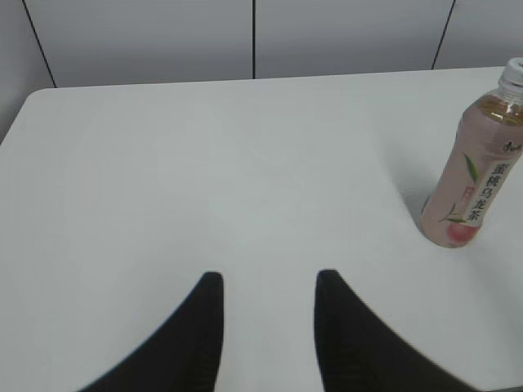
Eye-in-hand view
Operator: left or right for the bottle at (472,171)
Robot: right
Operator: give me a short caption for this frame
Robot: A pinkish-brown bottle stands at the right of a white table, with dark gripper fingers in the foreground.
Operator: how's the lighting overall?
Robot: bright and fairly even
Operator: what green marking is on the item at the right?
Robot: a leaf shape
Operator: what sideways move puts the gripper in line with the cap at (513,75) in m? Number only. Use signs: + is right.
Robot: 0.212
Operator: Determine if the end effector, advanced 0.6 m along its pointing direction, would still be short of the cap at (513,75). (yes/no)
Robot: no
